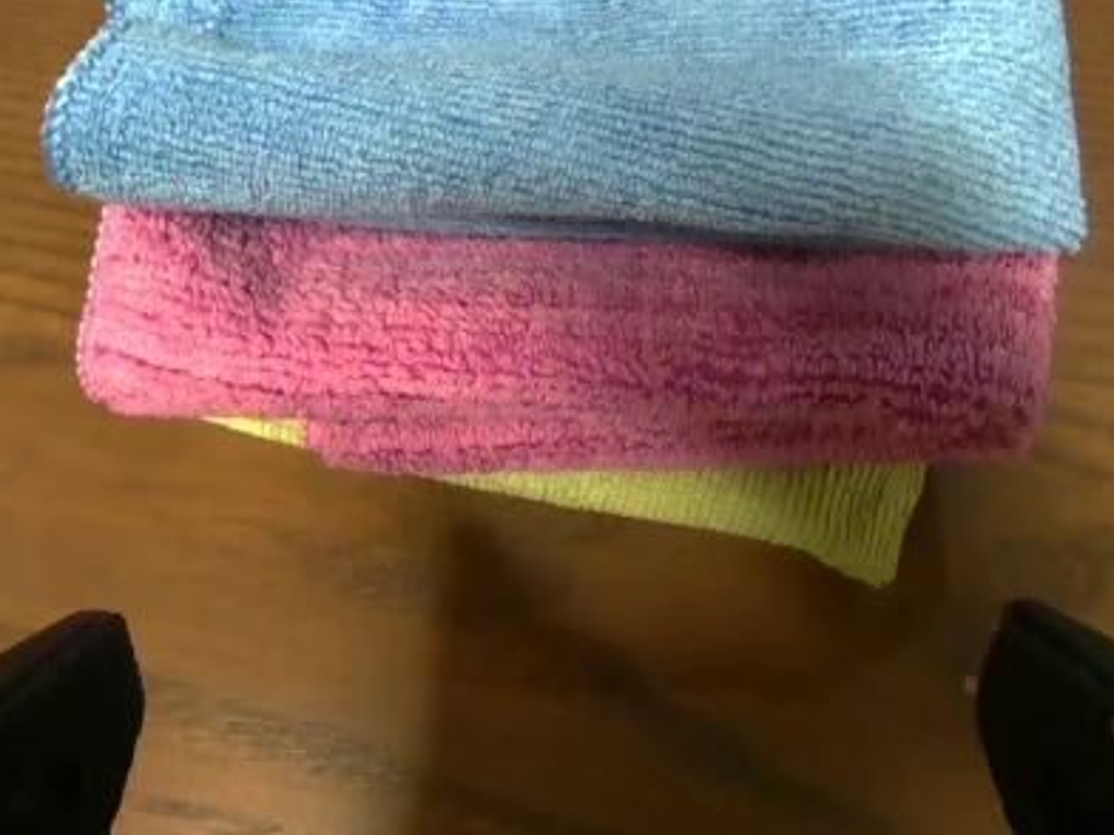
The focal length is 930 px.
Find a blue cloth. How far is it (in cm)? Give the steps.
Pixel: (669, 24)
Edges: (100, 32), (1064, 32)
Size in the image = 1064 − 100 = 964 px
Real size ≈ 14.0 cm
Distance from the camera = focal length × real size ÷ size in the image = 930 × 14.0 ÷ 964 = 13.5 cm
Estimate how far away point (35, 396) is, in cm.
20.5
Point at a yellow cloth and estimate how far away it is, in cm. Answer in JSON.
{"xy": [828, 509], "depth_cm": 16.3}
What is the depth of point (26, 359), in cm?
20.9
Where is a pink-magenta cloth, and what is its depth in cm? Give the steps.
Pixel: (467, 353)
Edges: (82, 328), (1044, 381)
Size in the image = √((1044 − 82)² + (381 − 328)²) = 963 px
Real size ≈ 15.1 cm
Distance from the camera = focal length × real size ÷ size in the image = 930 × 15.1 ÷ 963 = 14.6 cm
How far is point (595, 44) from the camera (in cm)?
13.9
